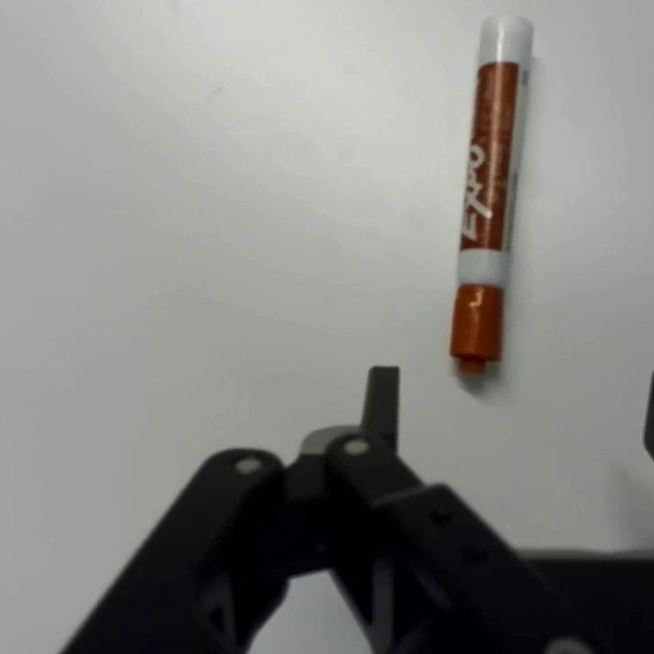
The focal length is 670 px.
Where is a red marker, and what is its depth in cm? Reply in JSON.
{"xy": [488, 181], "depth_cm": 21.4}
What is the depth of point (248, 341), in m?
0.230
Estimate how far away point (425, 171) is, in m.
0.233
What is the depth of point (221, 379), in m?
0.229
